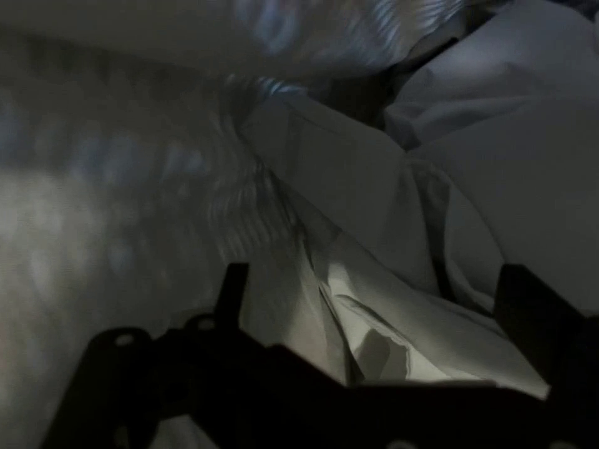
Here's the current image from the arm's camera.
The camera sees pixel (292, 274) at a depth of 27 centimetres.
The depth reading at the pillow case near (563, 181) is 24 centimetres.
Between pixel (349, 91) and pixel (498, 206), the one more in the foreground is pixel (498, 206).
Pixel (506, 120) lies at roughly 26 centimetres from the camera.
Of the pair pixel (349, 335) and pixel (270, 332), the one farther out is pixel (349, 335).
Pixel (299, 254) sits 29 centimetres from the camera.
